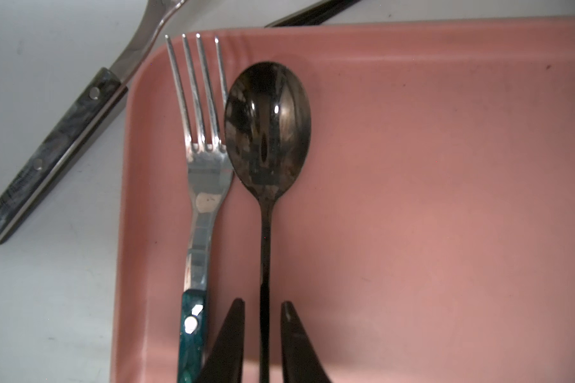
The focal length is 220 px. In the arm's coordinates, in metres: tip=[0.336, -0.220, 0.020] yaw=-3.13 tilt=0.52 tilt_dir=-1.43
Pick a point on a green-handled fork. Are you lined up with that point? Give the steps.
Green-handled fork: pixel (206, 172)
Spot straight below the gripper: (265, 304)
Gap right in the picture ≈ -0.029 m
Gap up in the picture ≈ 0.057 m
Picture right, in the arm's axes = (cos(yaw), sin(yaw)) = (cos(-3.13), sin(-3.13)) = (-1.000, -0.012)
Picture up, in the arm's axes = (-sin(yaw), cos(yaw)) = (0.012, -1.000)
Move = gap right × picture right + gap up × picture up = -0.029 × (-1.000, -0.012) + 0.057 × (0.012, -1.000) = (0.030, -0.057) m
Target = tip + move = (0.336, -0.220) + (0.030, -0.057) = (0.366, -0.277) m
Length of the move = √(0.030² + (-0.057)²) = 0.064 m
Lined up (within 0.02 m)? 0.064 ≥ 0.02, so no
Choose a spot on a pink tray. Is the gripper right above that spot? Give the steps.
Pink tray: pixel (426, 199)
Spot straight below the gripper: (265, 304)
Gap right in the picture ≈ 0.074 m
Gap up in the picture ≈ 0.045 m
Picture right, in the arm's axes = (cos(yaw), sin(yaw)) = (cos(-3.13), sin(-3.13)) = (-1.000, -0.012)
Picture up, in the arm's axes = (-sin(yaw), cos(yaw)) = (0.012, -1.000)
Move = gap right × picture right + gap up × picture up = 0.074 × (-1.000, -0.012) + 0.045 × (0.012, -1.000) = (-0.073, -0.046) m
Target = tip + move = (0.336, -0.220) + (-0.073, -0.046) = (0.263, -0.266) m
Length of the move = √((-0.073)² + (-0.046)²) = 0.086 m
Lined up (within 0.02 m)? 0.086 ≥ 0.02, so no
